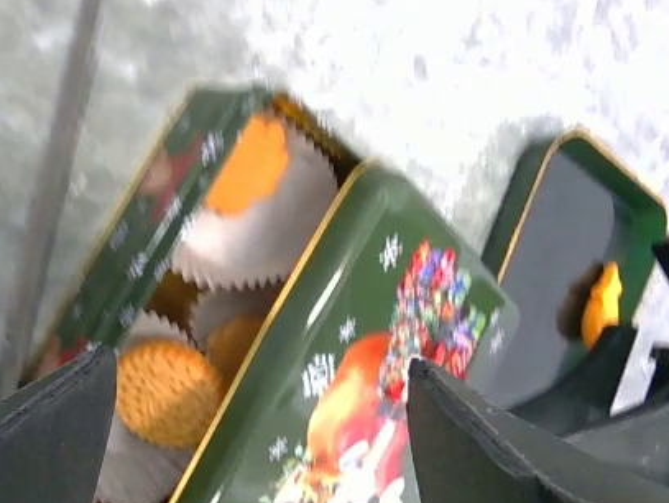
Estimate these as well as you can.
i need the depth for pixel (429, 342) It's roughly 290 mm from the lens.
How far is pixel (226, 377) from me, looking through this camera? Around 250 mm.
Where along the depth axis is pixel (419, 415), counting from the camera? Estimated at 136 mm.
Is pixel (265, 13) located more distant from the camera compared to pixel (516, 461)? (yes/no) yes
